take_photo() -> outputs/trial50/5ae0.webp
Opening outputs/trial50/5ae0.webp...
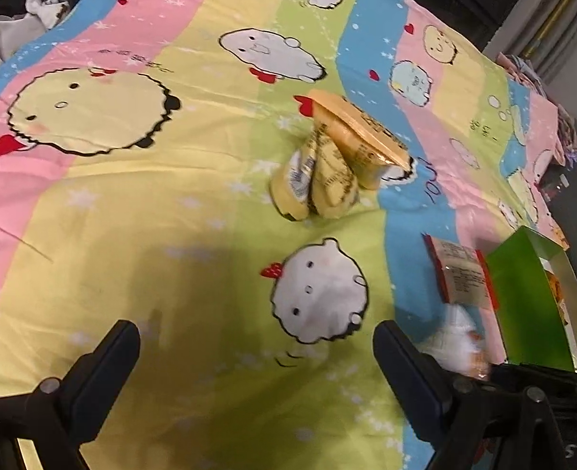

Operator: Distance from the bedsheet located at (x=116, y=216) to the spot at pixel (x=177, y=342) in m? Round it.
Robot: 0.08 m
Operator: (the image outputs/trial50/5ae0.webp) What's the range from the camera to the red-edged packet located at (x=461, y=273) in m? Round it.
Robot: 0.23 m, roughly.
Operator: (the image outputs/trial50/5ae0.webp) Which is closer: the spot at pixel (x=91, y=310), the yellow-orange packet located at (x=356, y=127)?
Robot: It looks like the spot at pixel (x=91, y=310) is nearer.
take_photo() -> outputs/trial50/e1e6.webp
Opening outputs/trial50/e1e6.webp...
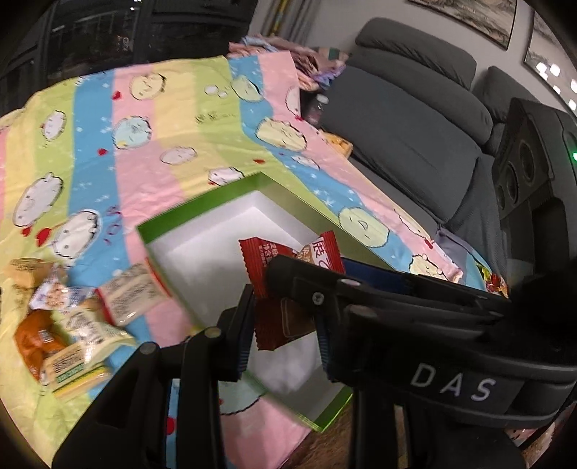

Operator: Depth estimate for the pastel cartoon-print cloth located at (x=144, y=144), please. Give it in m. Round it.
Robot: 0.42 m from the camera.
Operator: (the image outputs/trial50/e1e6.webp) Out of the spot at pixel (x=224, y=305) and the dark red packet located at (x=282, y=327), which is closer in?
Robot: Pretty sure it's the dark red packet located at (x=282, y=327).
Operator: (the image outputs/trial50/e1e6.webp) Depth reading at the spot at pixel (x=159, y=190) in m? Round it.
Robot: I'd estimate 0.33 m.
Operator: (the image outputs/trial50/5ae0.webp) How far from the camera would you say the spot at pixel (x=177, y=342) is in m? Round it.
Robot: The spot at pixel (x=177, y=342) sits about 0.12 m away.
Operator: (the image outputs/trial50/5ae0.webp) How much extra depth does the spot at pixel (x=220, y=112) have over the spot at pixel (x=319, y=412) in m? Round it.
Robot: The spot at pixel (x=220, y=112) is 0.10 m farther back.
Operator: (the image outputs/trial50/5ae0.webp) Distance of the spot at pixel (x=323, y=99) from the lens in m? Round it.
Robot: Roughly 0.18 m from the viewpoint.
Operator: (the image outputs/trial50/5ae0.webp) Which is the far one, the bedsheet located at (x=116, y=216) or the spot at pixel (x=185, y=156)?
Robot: It's the spot at pixel (x=185, y=156).
